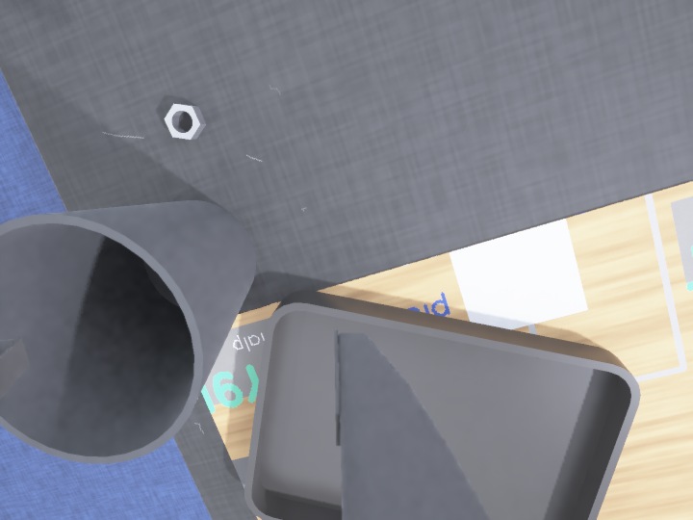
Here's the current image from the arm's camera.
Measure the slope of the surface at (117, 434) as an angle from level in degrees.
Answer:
83
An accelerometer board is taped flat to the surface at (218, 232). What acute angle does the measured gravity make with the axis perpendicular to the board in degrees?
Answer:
83
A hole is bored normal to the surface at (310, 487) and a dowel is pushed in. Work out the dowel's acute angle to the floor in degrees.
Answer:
90
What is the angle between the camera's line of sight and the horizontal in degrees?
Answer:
73
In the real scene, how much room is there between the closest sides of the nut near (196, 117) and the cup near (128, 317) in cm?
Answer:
3.0
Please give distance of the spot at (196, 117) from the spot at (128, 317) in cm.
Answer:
10.4
